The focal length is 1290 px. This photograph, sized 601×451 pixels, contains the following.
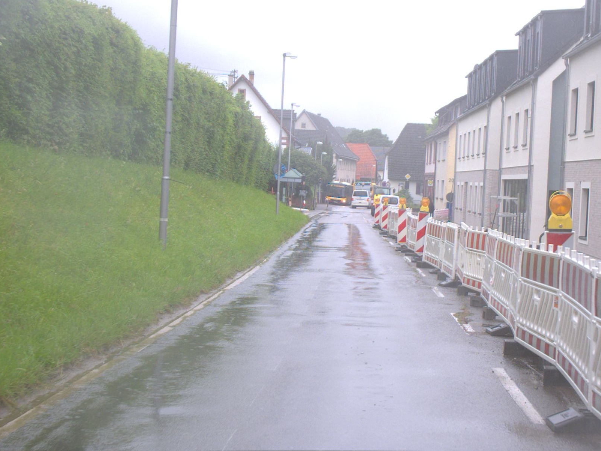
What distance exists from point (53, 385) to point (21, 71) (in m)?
15.0

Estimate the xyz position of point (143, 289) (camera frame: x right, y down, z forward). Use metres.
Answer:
(-1.99, 0.80, 16.31)

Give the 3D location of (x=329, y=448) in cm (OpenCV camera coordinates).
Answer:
(18, 138, 806)

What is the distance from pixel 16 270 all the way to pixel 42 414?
3.43m

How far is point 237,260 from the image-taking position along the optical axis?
81.0ft

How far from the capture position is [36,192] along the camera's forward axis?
53.6ft

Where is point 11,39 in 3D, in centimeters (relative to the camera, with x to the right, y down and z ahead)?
(-510, -325, 2264)

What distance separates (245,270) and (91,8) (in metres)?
8.22

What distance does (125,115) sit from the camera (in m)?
33.7

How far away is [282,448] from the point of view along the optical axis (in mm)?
7908

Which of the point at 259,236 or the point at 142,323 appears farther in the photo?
the point at 259,236

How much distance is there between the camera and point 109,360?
468 inches

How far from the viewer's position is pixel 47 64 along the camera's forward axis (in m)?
25.6

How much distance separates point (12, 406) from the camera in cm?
895

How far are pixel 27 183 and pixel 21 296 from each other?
4.97m

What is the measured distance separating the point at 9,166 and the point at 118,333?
4.84 m

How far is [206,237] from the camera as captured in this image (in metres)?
26.7

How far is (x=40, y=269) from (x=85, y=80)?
53.0 ft

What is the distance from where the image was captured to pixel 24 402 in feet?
29.9

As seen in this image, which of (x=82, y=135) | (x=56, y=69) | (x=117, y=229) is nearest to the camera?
(x=117, y=229)

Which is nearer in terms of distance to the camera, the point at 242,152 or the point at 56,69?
the point at 56,69

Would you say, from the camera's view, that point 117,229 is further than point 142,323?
Yes

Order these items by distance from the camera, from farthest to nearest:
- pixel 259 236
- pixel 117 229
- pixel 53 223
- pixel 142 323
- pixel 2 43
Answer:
pixel 259 236 → pixel 2 43 → pixel 117 229 → pixel 53 223 → pixel 142 323
